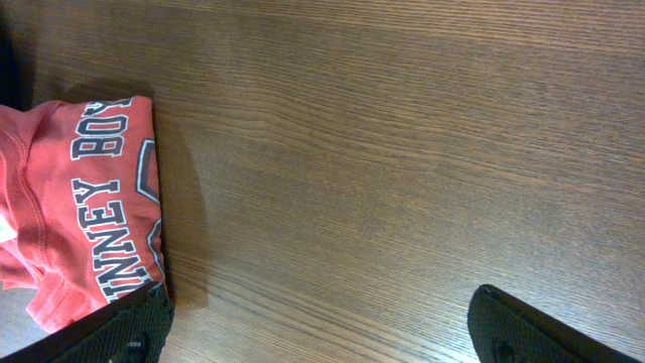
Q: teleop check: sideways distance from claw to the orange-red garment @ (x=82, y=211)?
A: 215 millimetres to the left
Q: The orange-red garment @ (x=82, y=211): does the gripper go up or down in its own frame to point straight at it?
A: down
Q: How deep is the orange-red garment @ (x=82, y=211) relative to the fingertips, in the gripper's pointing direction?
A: 181 millimetres
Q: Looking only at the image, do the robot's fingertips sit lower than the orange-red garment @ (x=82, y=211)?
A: yes
